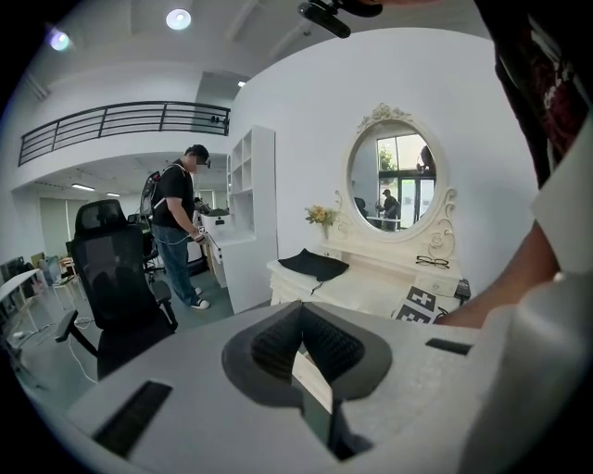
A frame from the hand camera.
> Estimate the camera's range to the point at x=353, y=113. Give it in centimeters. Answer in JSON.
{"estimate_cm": 63.7}
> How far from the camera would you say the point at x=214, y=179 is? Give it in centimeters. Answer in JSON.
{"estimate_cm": 371.0}
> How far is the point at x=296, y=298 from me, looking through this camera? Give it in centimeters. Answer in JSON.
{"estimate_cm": 59.5}
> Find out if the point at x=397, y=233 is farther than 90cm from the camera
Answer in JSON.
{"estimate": false}
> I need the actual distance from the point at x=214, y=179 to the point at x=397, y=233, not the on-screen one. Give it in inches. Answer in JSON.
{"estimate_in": 182.6}
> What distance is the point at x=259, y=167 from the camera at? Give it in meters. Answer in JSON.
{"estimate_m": 1.221}
